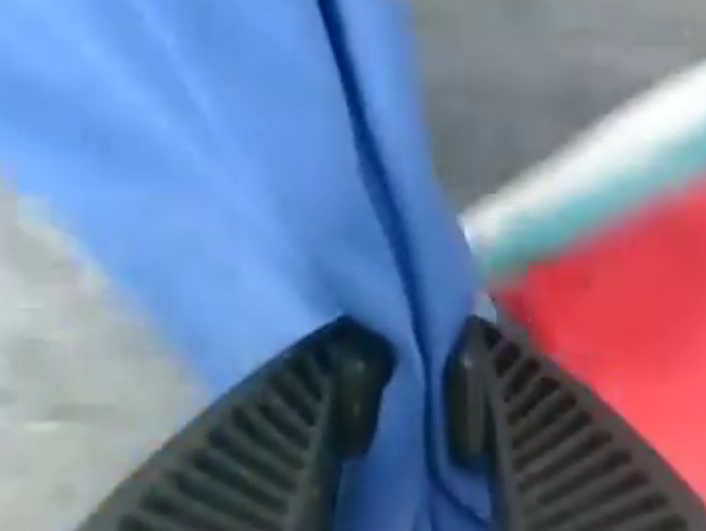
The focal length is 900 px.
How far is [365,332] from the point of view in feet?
0.432

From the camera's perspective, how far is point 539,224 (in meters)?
0.234

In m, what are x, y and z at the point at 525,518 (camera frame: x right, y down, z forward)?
(0.018, 0.026, 0.094)

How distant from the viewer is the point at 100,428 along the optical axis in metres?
0.265

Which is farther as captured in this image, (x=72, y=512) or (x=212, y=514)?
(x=72, y=512)

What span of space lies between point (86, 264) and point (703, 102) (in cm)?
17.2

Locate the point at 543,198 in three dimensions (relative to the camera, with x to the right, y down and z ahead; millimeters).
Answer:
(51, -18, 237)

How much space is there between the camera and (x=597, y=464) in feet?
0.326

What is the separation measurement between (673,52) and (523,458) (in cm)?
17.8

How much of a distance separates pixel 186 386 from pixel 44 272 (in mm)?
49

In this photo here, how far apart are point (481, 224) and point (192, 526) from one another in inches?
6.29

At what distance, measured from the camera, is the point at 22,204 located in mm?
251

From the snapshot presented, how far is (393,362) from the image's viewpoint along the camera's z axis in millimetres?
133

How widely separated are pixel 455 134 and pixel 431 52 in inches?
0.93

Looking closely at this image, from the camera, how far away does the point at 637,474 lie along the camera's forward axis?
0.097 m

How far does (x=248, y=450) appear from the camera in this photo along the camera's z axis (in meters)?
0.103

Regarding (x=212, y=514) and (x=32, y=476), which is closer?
(x=212, y=514)

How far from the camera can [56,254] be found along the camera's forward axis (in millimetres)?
254

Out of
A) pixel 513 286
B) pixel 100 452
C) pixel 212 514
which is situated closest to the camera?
pixel 212 514

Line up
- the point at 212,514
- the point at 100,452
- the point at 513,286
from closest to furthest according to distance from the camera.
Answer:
the point at 212,514, the point at 513,286, the point at 100,452

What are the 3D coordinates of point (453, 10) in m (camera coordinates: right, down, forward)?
(0.027, -0.069, 0.241)

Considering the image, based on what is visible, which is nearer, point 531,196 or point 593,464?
point 593,464

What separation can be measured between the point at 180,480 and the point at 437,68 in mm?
169
